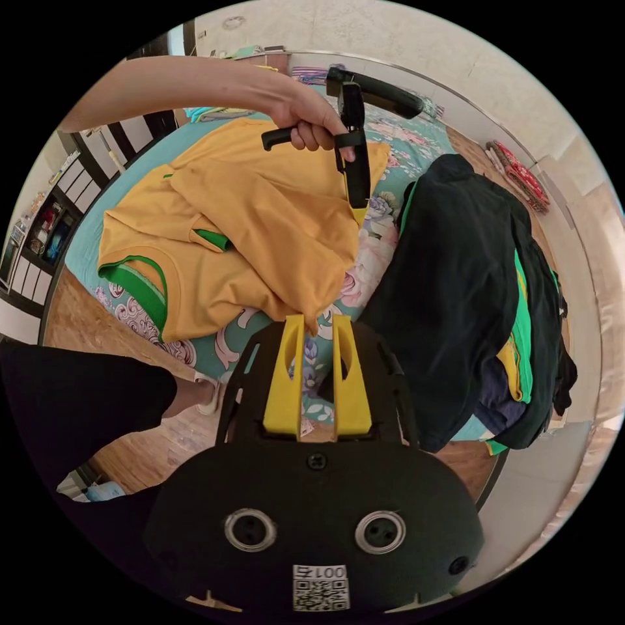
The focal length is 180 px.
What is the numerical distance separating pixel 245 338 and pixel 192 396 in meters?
0.50

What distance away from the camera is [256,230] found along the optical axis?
0.20 meters

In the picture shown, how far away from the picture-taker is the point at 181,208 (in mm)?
235

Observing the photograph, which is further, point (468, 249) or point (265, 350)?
point (468, 249)

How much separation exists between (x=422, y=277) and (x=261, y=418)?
0.22m

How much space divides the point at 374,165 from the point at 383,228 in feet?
0.63

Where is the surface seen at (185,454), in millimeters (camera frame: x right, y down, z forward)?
(-594, 631, 576)

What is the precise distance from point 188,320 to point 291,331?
0.489 feet

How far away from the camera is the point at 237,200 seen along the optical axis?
0.694 ft

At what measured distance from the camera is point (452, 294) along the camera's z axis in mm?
187

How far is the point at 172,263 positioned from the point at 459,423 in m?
0.45

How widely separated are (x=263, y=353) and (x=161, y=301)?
0.20m

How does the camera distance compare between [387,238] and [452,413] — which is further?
[387,238]

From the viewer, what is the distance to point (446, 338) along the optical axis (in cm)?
18.5

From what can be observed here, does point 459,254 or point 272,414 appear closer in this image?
point 272,414

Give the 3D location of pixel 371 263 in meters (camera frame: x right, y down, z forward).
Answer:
(0.079, -0.075, 0.241)

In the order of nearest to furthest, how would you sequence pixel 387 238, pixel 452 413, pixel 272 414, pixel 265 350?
1. pixel 272 414
2. pixel 265 350
3. pixel 452 413
4. pixel 387 238

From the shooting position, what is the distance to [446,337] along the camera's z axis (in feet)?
0.60

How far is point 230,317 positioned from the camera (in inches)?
7.35

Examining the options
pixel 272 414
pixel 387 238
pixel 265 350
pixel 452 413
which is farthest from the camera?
pixel 387 238

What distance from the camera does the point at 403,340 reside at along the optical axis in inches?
7.63

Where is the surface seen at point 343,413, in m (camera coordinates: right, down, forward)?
(0.011, 0.036, 0.063)

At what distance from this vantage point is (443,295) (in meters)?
0.18
